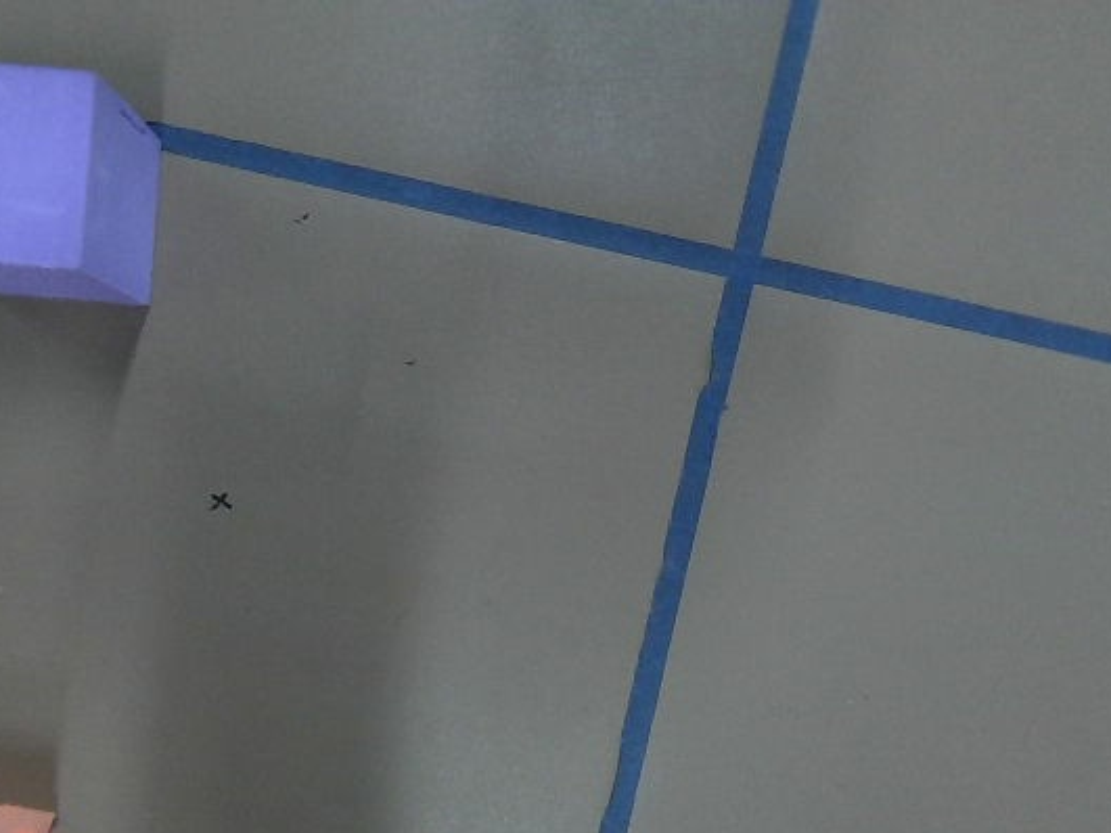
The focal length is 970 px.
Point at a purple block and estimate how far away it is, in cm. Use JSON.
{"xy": [24, 166], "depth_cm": 29.1}
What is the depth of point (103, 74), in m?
0.350
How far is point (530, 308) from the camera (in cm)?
35.2
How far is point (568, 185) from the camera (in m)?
0.351
